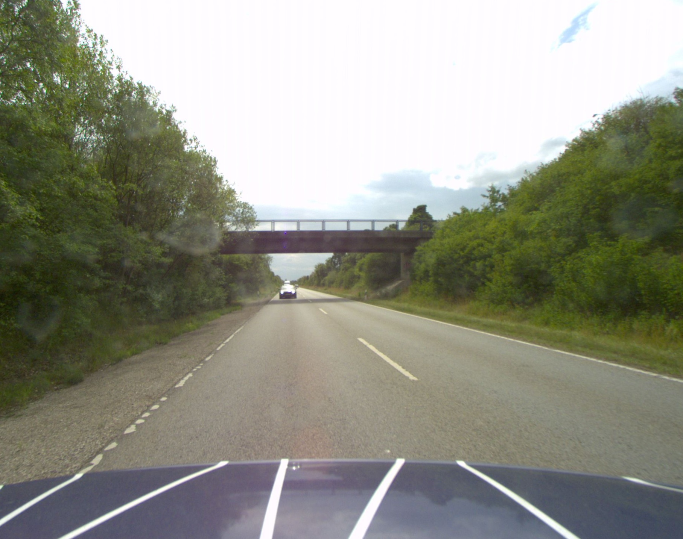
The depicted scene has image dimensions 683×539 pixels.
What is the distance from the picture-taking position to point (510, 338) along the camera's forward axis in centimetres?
1046

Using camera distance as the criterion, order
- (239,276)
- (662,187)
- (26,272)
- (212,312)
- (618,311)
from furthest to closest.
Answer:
1. (239,276)
2. (212,312)
3. (662,187)
4. (618,311)
5. (26,272)

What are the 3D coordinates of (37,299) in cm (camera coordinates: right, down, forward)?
(-734, 68, 711)

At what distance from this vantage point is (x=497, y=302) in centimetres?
1730

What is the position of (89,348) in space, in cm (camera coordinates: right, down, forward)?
(-684, 213, 817)

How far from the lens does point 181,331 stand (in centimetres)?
1216

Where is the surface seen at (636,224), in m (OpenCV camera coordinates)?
(11.09, -1.67, 15.48)

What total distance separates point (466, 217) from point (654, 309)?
1541 cm

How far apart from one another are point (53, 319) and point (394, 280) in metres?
36.3

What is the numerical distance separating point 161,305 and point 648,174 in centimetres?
1974

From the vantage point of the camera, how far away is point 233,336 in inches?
412

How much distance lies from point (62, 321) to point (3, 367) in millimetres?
2144

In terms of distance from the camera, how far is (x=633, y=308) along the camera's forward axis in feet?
37.9

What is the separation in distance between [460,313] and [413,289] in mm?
9359

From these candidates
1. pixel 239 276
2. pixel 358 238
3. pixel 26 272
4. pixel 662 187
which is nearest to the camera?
pixel 26 272

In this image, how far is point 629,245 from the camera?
12.1m

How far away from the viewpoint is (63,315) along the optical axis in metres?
7.55

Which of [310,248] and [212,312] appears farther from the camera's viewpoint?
[310,248]

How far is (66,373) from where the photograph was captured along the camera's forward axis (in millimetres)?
6537

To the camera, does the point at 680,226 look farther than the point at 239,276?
No

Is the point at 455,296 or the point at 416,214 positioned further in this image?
the point at 416,214

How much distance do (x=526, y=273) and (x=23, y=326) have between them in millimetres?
17982

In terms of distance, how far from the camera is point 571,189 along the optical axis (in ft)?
61.5
